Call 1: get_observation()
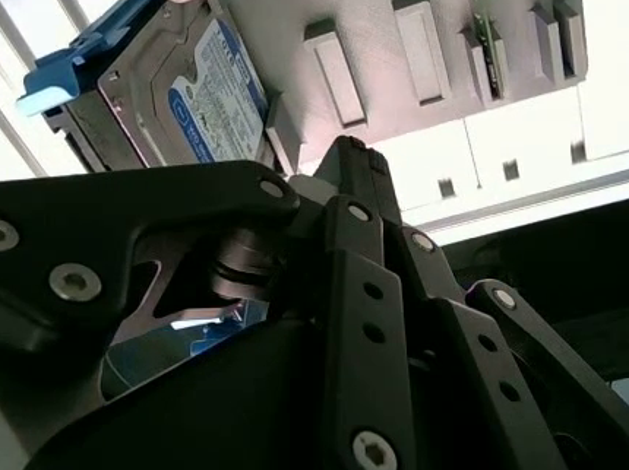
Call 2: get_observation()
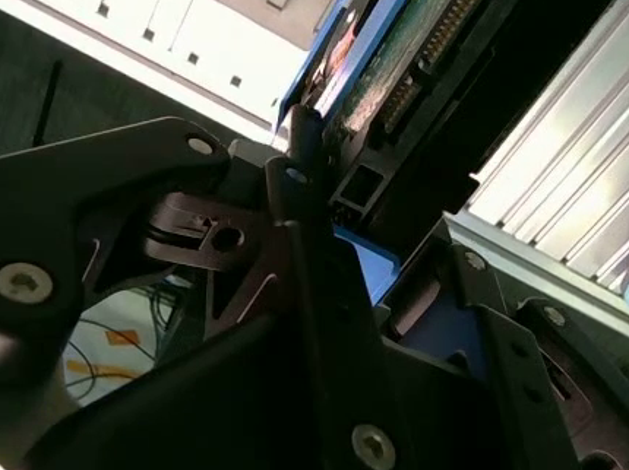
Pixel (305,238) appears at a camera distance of 3.9 inches.
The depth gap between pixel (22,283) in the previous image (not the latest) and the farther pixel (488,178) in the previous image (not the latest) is 11.1 inches.
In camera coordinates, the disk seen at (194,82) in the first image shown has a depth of 8.7 inches.
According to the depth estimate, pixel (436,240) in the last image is 5.1 inches from the camera.
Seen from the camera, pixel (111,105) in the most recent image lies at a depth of 53.3 inches.
